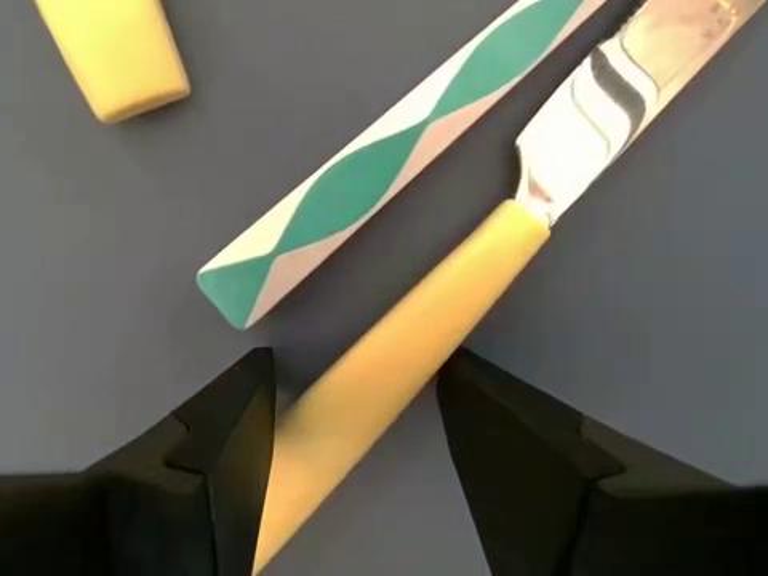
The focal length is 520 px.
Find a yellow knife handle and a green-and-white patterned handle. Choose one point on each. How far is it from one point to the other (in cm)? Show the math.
Yellow knife handle: pixel (424, 335), depth ≈ 9.1 cm
Green-and-white patterned handle: pixel (400, 160), depth ≈ 8.5 cm
Difference in the image plane ≈ 3.0 cm
Depth difference = 9.1 − 8.5 = 0.6 cm
Total distance = √(difference in the image plane² + depth difference²) = √(3.0² + 0.6²) = 3.1 cm
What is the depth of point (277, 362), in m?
0.11
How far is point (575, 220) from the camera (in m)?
0.09
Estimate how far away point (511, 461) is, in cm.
7.9
